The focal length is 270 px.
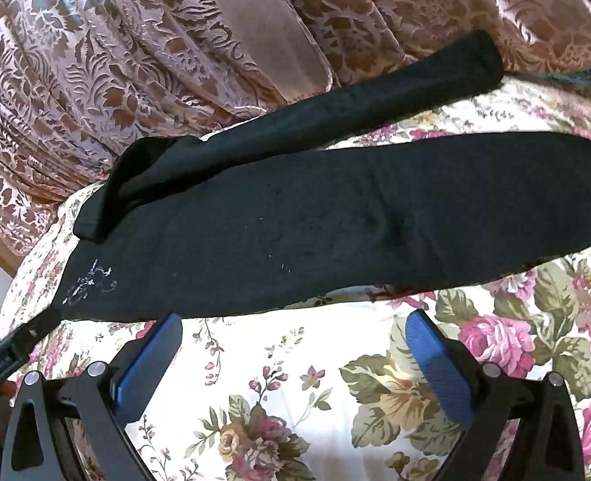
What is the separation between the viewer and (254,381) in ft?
0.508

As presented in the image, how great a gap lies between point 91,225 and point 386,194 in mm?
425

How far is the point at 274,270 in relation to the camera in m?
0.204

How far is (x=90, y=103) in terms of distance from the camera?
38.3cm

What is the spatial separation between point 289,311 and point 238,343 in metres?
0.043

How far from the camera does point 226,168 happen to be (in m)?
0.335

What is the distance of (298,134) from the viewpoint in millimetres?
320

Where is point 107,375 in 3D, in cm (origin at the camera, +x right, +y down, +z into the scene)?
(-5.9, 4.3, 6.2)

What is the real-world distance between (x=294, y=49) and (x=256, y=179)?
24.4 cm

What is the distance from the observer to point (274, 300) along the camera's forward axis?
18.7 centimetres

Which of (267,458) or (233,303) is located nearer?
(267,458)

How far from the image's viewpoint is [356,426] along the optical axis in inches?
4.66

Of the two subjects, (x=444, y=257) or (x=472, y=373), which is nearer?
(x=472, y=373)

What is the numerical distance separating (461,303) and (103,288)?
1.198ft

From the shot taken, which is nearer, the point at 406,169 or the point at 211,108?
the point at 406,169

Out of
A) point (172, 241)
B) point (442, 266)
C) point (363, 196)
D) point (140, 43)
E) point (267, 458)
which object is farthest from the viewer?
point (140, 43)

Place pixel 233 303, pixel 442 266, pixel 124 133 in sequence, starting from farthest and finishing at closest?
1. pixel 124 133
2. pixel 233 303
3. pixel 442 266

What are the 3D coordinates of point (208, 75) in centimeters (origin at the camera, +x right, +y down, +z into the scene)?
(-14.9, -28.1, 38.3)

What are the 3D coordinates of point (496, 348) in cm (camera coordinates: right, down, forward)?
(11.9, 6.4, 11.7)

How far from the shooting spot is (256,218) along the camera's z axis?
0.817 ft

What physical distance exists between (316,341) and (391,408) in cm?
6.5

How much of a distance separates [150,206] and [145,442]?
30.9cm

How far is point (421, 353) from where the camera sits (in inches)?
3.79
